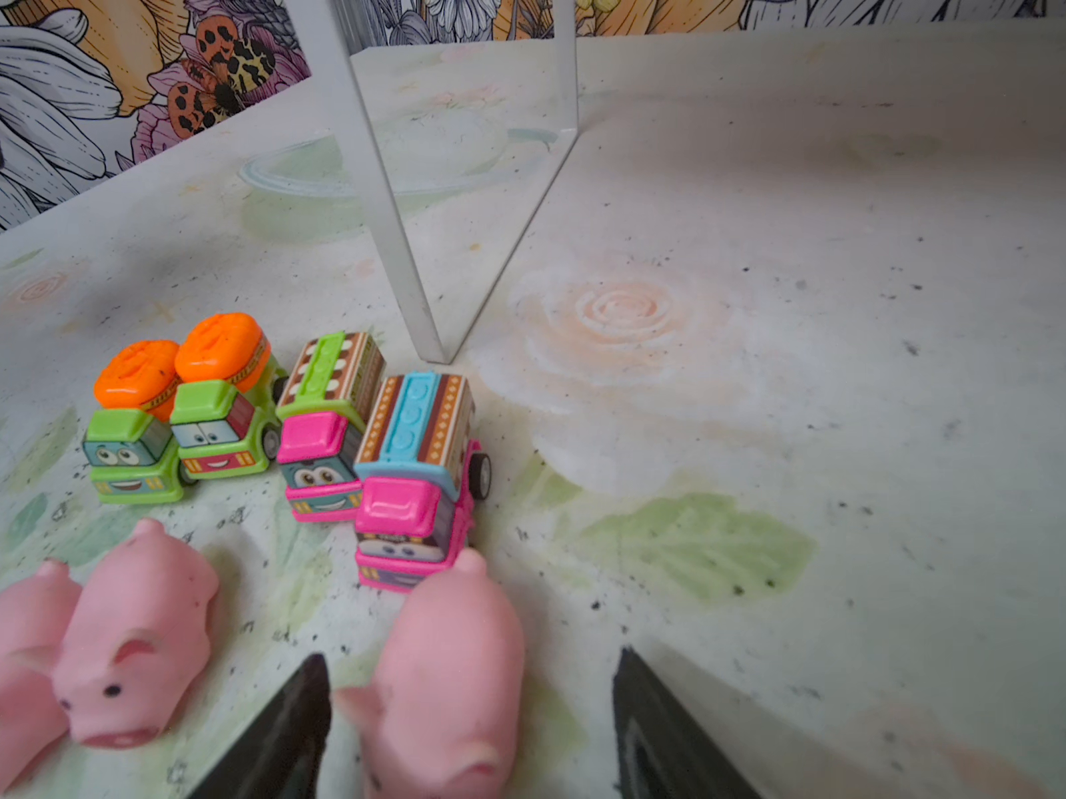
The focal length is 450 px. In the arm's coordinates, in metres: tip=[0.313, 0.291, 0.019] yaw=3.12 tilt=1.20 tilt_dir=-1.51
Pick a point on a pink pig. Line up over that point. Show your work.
Pink pig: pixel (130, 656)
Where the gripper would land: (467, 678)
Gap right in the image ≈ -0.075 m
Gap up in the image ≈ 0.006 m
Image right, in the arm's axes = (cos(yaw), sin(yaw)) = (cos(3.12), sin(3.12)) = (-1.000, 0.022)
Image up, in the arm's axes = (-sin(yaw), cos(yaw)) = (-0.022, -1.000)
Move = gap right × image right + gap up × image up = -0.075 × (-1.000, 0.022) + 0.006 × (-0.022, -1.000) = (0.075, -0.008) m
Target = tip + move = (0.313, 0.291) + (0.075, -0.008) = (0.388, 0.283) m
Distance to move = √(0.075² + (-0.008)²) = 0.075 m
Lined up before moving (within 0.02 m)? 0.075 ≥ 0.02, so no
